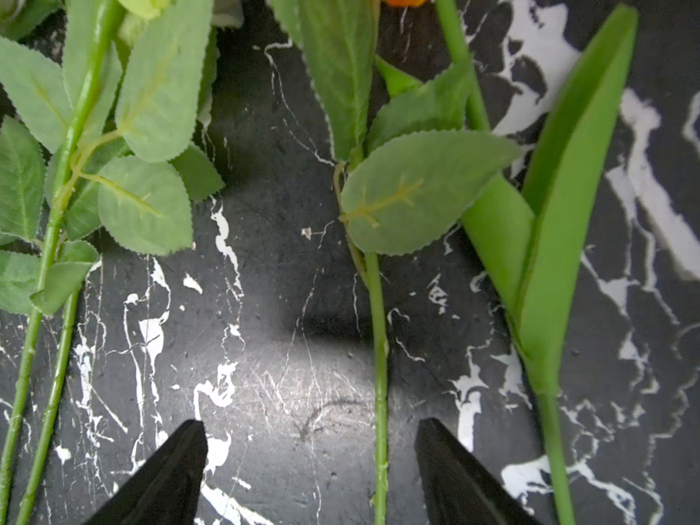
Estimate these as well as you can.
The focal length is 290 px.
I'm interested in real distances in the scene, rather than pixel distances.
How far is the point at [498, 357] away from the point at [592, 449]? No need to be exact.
~44 mm
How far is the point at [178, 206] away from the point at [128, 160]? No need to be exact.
~29 mm
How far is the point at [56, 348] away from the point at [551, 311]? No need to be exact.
~232 mm
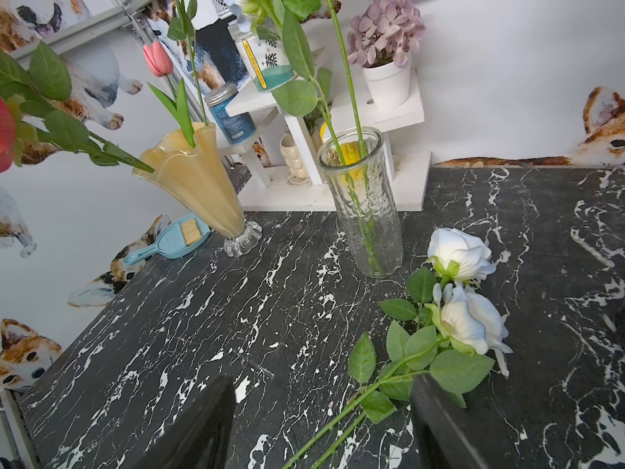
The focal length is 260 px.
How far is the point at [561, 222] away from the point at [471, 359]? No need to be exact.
~245 mm
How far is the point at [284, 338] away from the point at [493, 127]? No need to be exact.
~488 mm
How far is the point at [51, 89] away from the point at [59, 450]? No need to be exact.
~498 mm
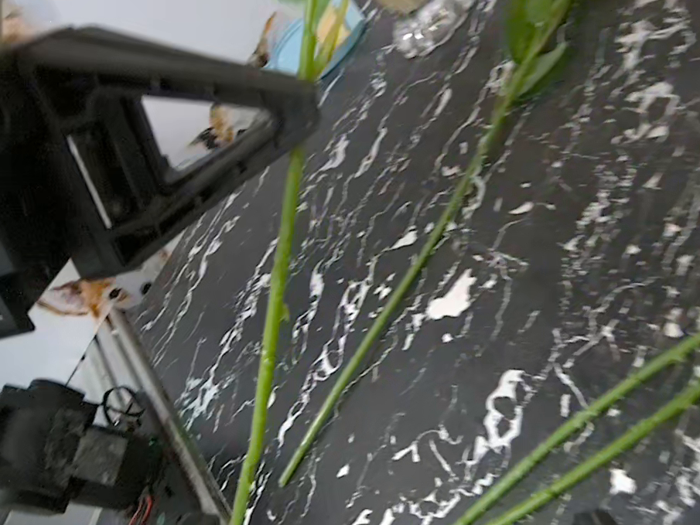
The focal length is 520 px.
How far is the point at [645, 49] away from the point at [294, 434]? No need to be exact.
~363 mm
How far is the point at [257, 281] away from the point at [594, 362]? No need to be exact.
~358 mm
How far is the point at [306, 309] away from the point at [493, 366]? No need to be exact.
~201 mm
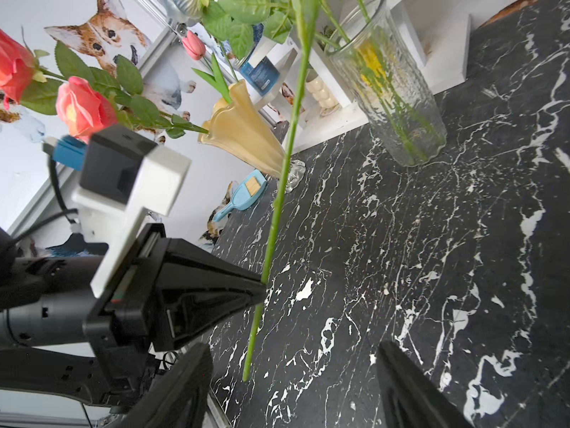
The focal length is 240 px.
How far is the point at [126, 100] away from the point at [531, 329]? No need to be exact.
~537 mm
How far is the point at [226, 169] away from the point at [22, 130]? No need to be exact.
~499 mm
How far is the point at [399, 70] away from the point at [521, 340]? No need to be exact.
~272 mm
